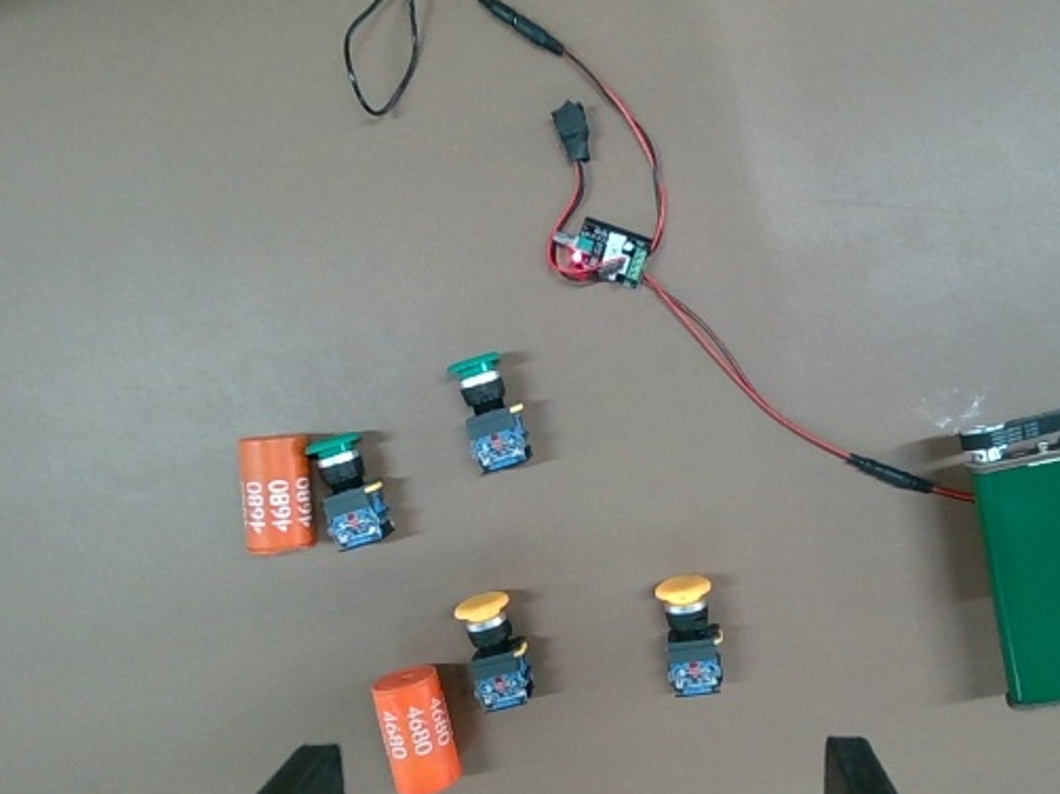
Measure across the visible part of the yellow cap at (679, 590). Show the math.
Real size: about 3.6 cm
Endpoints: (656, 590), (709, 590)
Apparent size = 709 - 656 = 53 px
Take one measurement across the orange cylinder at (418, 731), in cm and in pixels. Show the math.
Real size: about 4.5 cm
Endpoints: (385, 740), (450, 723)
Apparent size = sqrt((450 - 385)^2 + (740 - 723)^2) = 67 px
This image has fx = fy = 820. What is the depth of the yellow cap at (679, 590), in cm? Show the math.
Distance = focal length * real size / apparent size = 820 * 3.6 / 53 = 55.7 cm
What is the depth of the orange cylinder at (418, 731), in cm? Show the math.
Distance = focal length * real size / apparent size = 820 * 4.5 / 67 = 55.1 cm
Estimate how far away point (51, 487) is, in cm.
60.1
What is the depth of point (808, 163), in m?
0.546
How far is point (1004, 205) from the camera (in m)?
0.541
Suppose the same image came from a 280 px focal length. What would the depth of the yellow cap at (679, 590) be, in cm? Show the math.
Distance = focal length * real size / apparent size = 280 * 3.6 / 53 = 19.0 cm
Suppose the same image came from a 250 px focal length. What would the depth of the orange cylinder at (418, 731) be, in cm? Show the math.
Distance = focal length * real size / apparent size = 250 * 4.5 / 67 = 16.8 cm
